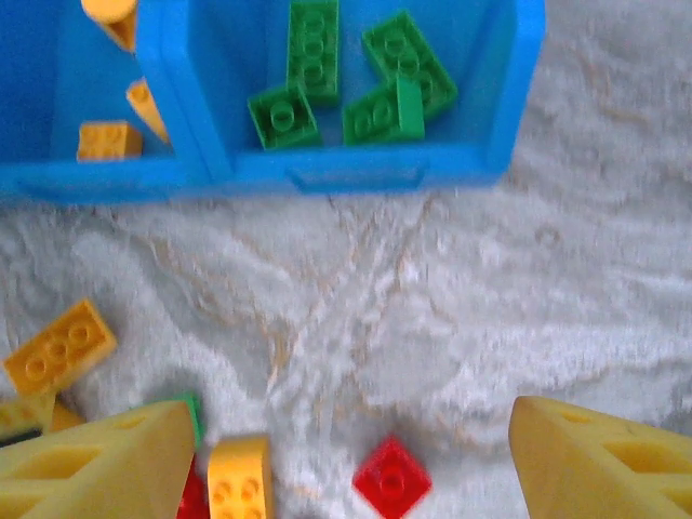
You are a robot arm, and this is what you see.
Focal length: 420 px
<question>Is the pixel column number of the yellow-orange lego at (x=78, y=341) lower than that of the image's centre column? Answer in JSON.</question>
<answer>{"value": "yes"}</answer>
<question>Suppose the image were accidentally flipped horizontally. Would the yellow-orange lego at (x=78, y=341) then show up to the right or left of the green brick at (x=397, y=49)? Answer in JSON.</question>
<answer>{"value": "right"}</answer>
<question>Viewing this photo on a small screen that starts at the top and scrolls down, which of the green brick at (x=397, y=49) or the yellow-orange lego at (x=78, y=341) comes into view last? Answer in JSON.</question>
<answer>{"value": "the yellow-orange lego"}</answer>
